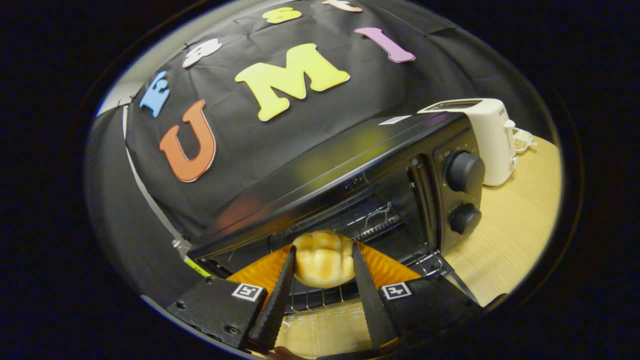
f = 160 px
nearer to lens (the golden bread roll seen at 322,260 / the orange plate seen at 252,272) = the orange plate
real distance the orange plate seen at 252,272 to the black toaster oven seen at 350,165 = 4 inches
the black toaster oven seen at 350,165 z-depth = 4 inches
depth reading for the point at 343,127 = 19 inches
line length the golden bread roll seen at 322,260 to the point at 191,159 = 26 inches
